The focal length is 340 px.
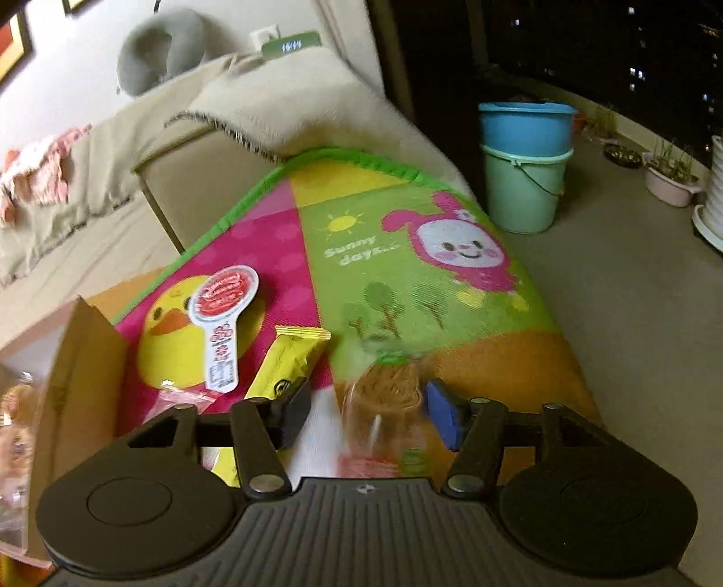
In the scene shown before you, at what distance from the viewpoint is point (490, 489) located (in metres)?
0.06

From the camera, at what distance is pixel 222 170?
27.4 cm

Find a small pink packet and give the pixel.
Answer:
[181, 400]

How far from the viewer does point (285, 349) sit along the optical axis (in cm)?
18.1

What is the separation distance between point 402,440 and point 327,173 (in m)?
0.24

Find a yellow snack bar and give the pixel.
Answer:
(289,370)

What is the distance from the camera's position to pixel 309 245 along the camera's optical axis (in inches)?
10.74

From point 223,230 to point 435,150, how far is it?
0.713ft

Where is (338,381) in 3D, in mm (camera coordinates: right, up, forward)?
(-15, -41, 178)

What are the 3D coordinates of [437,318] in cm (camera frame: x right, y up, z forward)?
(4.2, -0.8, 19.6)

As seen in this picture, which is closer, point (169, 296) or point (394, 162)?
point (169, 296)

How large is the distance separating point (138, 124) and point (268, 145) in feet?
2.54

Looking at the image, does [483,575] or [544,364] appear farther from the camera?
[544,364]

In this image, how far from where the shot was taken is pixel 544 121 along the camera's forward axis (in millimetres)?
711

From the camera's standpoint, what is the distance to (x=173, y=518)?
41 mm

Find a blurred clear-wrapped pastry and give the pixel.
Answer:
(384, 407)

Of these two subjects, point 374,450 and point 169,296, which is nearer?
point 374,450

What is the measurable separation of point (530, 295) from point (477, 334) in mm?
69

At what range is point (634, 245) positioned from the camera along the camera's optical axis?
0.91 meters

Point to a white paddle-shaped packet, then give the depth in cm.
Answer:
(224, 316), 21.5 cm

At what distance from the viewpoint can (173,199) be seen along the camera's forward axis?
28.4 centimetres
